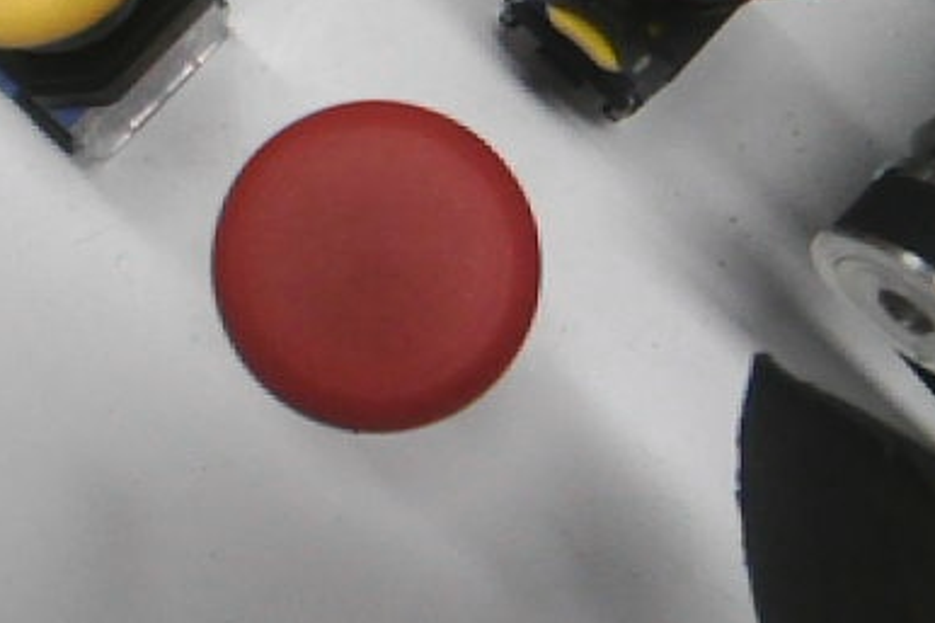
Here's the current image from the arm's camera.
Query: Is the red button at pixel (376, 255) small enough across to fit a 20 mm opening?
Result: Nope
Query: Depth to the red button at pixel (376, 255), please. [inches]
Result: Estimated at 5.4 in.
